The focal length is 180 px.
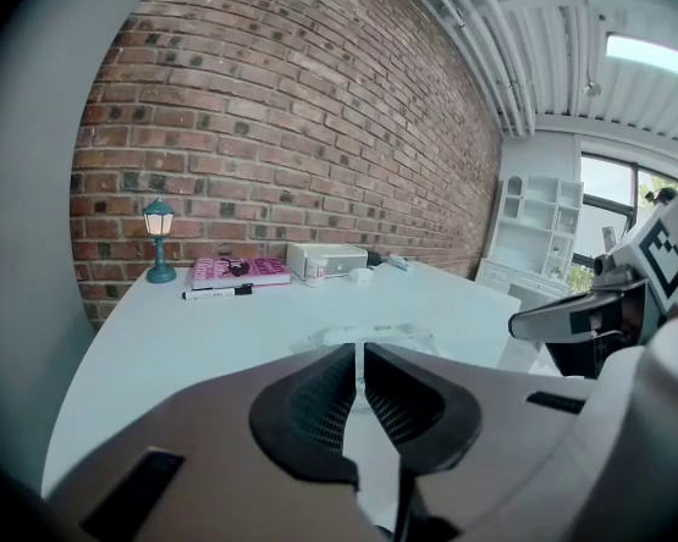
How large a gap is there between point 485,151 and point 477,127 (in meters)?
0.397

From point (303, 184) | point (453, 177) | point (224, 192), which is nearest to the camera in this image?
point (224, 192)

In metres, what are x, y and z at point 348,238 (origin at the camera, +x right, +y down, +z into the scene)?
(0.039, -0.134, 0.755)

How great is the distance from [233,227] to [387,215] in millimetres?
660

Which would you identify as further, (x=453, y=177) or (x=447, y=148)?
(x=453, y=177)

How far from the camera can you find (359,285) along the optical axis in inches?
21.95

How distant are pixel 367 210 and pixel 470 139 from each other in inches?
55.15

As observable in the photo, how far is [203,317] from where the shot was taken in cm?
28.8

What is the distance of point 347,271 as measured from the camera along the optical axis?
24.06 inches

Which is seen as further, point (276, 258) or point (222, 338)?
point (276, 258)

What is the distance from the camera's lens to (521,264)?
1770mm

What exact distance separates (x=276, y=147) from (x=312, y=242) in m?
0.338

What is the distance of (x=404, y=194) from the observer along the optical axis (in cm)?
86.9

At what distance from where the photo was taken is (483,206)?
1746 mm

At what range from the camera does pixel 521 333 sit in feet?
0.393

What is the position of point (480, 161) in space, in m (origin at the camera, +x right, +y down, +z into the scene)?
(1.445, -1.119, 1.386)

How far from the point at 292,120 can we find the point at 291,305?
0.548 m

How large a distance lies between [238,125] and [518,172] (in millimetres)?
3203

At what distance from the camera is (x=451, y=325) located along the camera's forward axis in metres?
0.382

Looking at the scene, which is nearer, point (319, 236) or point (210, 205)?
point (210, 205)

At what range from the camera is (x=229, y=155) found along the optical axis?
16.48 inches

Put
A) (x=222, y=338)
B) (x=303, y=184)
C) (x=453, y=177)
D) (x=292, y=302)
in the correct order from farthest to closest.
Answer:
(x=453, y=177)
(x=303, y=184)
(x=292, y=302)
(x=222, y=338)

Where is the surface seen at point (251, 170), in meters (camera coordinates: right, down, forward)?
(-0.259, -0.285, 0.467)
